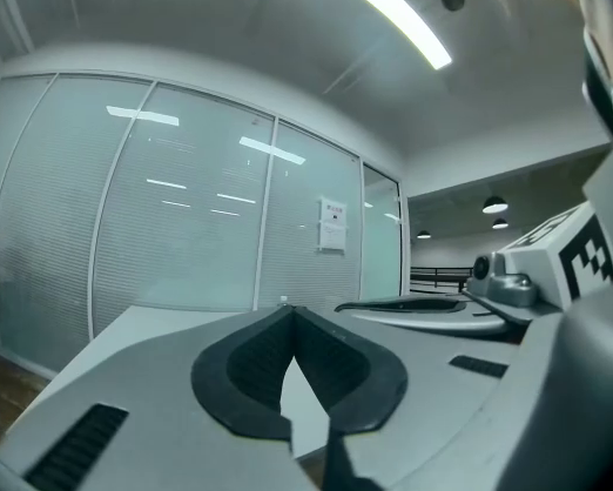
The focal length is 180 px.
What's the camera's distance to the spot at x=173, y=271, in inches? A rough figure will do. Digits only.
36
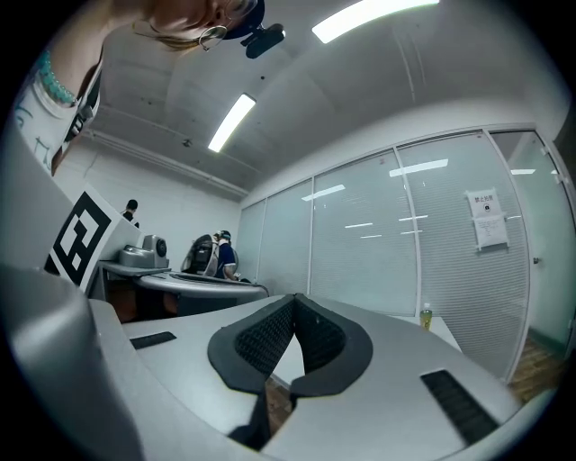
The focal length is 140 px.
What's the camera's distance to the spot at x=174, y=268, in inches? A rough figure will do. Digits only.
86
